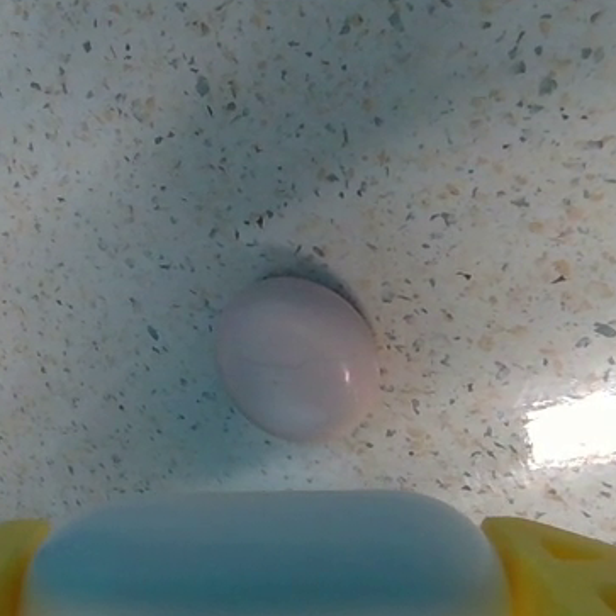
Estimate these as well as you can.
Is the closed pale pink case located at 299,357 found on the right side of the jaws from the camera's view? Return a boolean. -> true
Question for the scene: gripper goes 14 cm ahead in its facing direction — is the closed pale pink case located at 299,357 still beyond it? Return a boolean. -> false
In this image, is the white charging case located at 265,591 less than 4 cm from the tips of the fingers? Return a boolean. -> true
